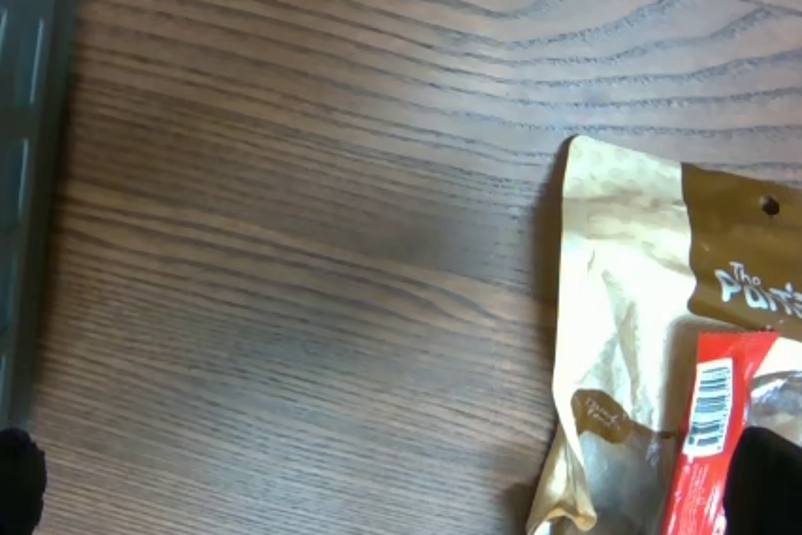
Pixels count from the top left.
the brown pouch at (624,285) vs the red barcoded wrapper at (699,454) gripper proximity: red barcoded wrapper
